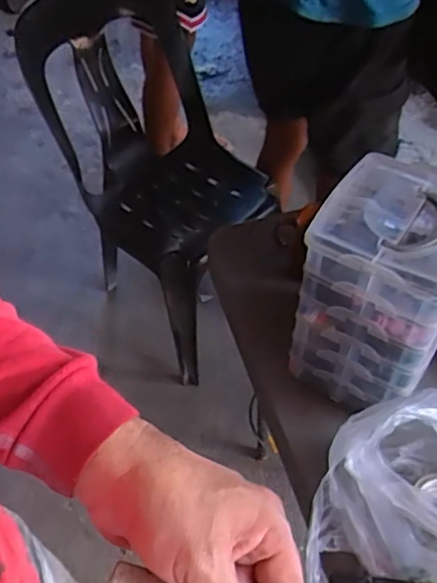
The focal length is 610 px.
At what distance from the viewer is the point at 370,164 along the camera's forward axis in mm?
649

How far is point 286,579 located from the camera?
1.022 feet

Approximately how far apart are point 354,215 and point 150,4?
1130 millimetres

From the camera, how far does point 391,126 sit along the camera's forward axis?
3.822ft

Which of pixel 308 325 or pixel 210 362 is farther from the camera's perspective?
pixel 210 362

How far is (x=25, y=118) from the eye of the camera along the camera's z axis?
217.2 centimetres

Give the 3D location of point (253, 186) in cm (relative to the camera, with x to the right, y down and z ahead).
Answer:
(8.1, -23.5, 141.5)

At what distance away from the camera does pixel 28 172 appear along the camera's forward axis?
6.840 feet

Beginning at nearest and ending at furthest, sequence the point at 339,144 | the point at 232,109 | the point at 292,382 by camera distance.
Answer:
the point at 292,382 < the point at 339,144 < the point at 232,109

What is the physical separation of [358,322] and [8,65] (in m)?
2.122

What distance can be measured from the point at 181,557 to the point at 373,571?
1.243 feet

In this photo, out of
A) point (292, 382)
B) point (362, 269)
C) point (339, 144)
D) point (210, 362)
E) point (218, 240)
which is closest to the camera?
point (362, 269)

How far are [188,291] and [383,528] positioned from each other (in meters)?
0.824

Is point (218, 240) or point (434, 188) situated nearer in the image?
point (434, 188)

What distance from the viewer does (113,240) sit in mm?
1351

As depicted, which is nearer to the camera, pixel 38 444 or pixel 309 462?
pixel 38 444

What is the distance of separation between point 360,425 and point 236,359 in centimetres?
109.8

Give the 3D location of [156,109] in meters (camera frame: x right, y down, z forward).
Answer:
(-0.168, -0.487, 1.716)

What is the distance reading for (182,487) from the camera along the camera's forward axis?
0.293m

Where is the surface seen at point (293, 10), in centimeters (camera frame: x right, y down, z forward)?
(12.3, -45.0, 103.7)

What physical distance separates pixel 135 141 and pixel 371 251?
3.396ft

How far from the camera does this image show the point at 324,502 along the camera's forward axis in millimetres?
574

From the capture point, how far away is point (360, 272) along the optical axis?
573 mm
